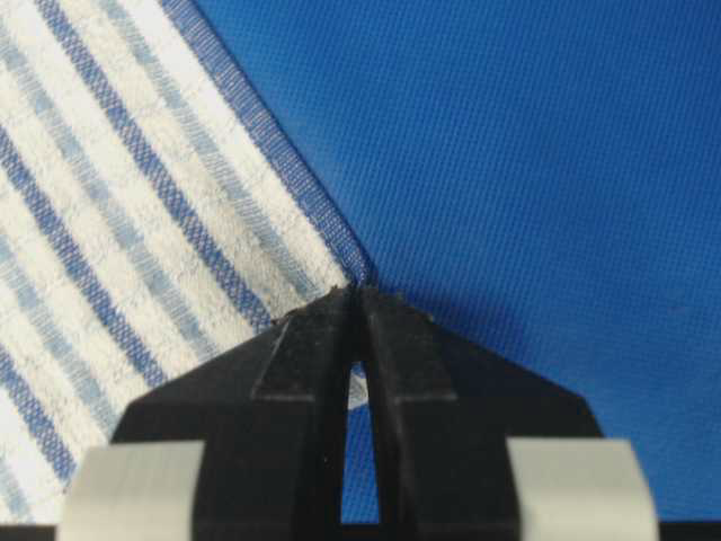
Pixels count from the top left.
Is the gap between the camera and point (x=677, y=268) smaller than 80 millimeters? No.
Tell me the distance from the camera to the towel at (x=123, y=224). Use a full sentence. The towel at (x=123, y=224) sits 164 millimeters from the camera.
Depth estimate for point (x=243, y=183), please. Use a full sentence. The distance between the lens and point (x=243, y=183) is 163 millimeters.
camera to point (x=62, y=354) distance pls
Use a full sentence. The estimated depth of point (x=62, y=354) from the camera is 164 millimeters.
How far apart are the towel at (x=123, y=224) and point (x=61, y=52) in real space, point to point? Use a full sentence. In the real scene, the towel at (x=123, y=224) and point (x=61, y=52) are separated by 42 millimeters, point to point.
